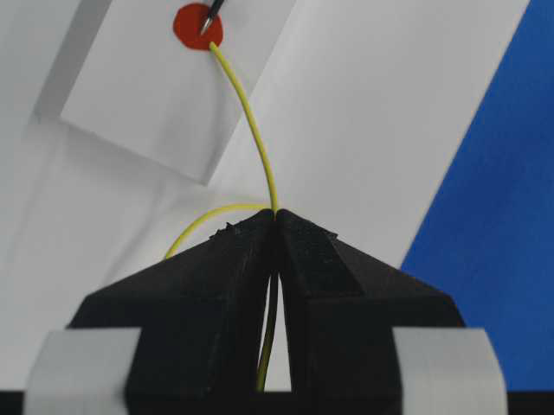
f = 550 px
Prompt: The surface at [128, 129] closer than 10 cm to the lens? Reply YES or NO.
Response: NO

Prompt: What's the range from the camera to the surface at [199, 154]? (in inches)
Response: Around 7.6 in

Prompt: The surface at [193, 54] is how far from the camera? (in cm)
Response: Around 18.7 cm

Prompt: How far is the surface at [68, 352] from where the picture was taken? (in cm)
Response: Around 6.7 cm

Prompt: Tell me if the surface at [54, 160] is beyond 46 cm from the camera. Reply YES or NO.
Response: NO

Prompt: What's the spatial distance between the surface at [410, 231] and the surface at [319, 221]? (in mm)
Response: Around 38 mm

